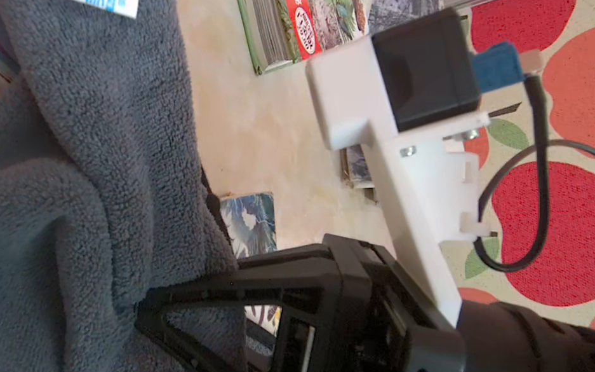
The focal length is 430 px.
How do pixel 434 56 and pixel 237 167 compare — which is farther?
pixel 237 167

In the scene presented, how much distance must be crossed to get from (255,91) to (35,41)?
0.758 ft

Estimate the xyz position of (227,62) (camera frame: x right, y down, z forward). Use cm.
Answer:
(-5.2, -8.3, 30.5)

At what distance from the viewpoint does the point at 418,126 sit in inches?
5.65

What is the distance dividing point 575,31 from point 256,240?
2.240 ft

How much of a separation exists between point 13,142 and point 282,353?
0.11 meters

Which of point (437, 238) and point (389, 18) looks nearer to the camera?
point (437, 238)

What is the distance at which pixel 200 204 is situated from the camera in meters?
0.15

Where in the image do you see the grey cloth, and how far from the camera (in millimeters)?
(72,207), 115 millimeters

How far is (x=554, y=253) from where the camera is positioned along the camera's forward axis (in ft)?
2.34

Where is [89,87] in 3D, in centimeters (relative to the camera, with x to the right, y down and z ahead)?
(-6.6, -3.0, 12.5)

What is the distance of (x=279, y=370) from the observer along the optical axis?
0.14 metres

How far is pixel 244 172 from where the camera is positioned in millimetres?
311

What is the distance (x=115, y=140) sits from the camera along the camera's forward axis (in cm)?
12.6

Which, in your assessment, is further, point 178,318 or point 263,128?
point 263,128

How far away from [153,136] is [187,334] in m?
0.07

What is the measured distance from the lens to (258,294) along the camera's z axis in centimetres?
14.7

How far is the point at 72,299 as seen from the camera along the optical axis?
0.395 feet
